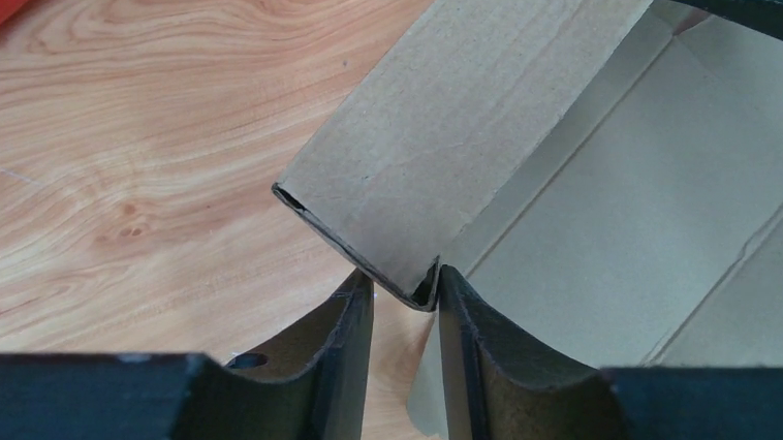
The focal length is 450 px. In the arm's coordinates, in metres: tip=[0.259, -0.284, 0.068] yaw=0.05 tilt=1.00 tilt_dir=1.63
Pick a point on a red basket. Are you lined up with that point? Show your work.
Red basket: pixel (1, 0)
Spot straight below the gripper: (405, 274)
Offset right in the image: about -0.178 m
Offset up in the image: about 0.117 m
Image right, in the arm's axes = (cos(yaw), sin(yaw)) = (cos(0.05), sin(0.05)) = (0.999, 0.050)
Image up, in the arm's axes = (-sin(yaw), cos(yaw)) = (-0.050, 0.999)
Move = offset right * image right + offset up * image up = -0.178 * (0.999, 0.050) + 0.117 * (-0.050, 0.999) = (-0.184, 0.108) m
New position = tip + move = (0.259, -0.284) + (-0.184, 0.108) = (0.075, -0.176) m
Distance to move = sqrt((-0.184)^2 + 0.108^2) = 0.213 m
Lined up (within 0.02 m)? 0.213 >= 0.02, so no
